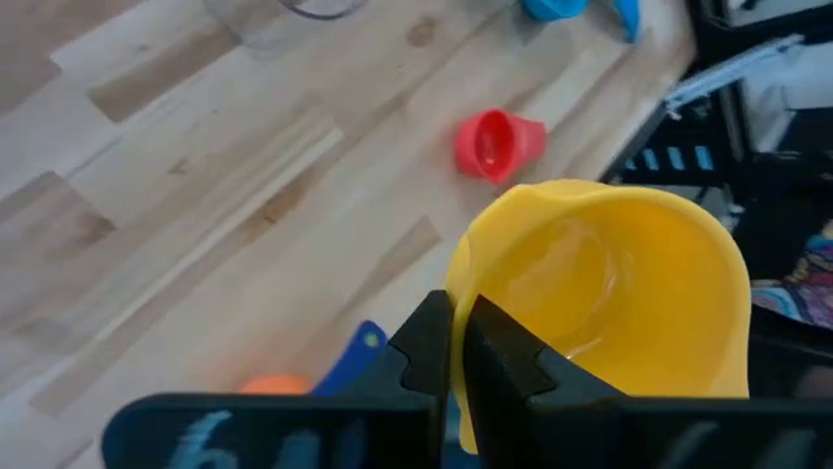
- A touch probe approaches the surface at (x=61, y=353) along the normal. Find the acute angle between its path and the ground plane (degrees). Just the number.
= 90
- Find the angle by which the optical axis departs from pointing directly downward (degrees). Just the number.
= 34
